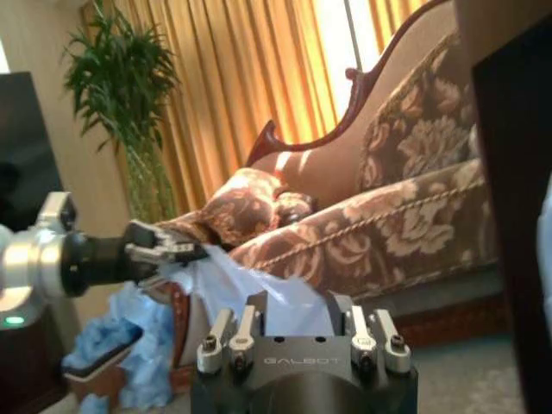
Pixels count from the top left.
In this image, which is closer: the spot at (332, 248) or the spot at (519, 30)?
The spot at (519, 30).
Find the depth of the spot at (117, 102). I need it in meters.
Approximately 1.92 meters.
What's the z-distance of the tall potted plant at (130, 95) from the camera? I need it in meters.
Approximately 1.95 meters.
